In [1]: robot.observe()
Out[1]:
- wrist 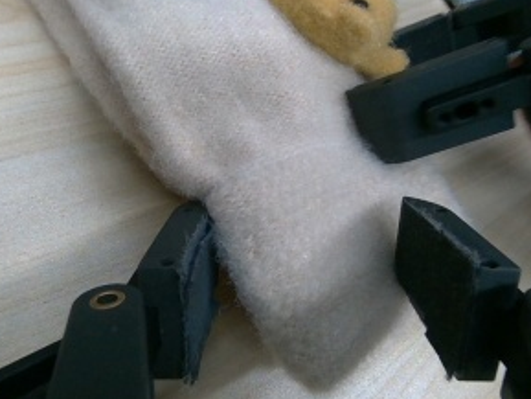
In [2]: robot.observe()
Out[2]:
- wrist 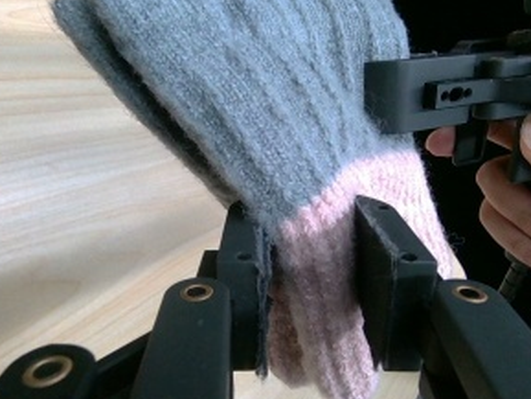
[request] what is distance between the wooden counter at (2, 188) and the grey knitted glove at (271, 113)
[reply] 198 mm
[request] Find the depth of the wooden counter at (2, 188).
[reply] 221 mm
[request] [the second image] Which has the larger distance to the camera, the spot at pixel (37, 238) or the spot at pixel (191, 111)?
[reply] the spot at pixel (37, 238)
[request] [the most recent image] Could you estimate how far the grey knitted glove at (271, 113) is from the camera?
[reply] 87 mm
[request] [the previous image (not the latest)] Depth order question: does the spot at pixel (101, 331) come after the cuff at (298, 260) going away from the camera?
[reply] no
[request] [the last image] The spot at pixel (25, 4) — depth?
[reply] 281 mm
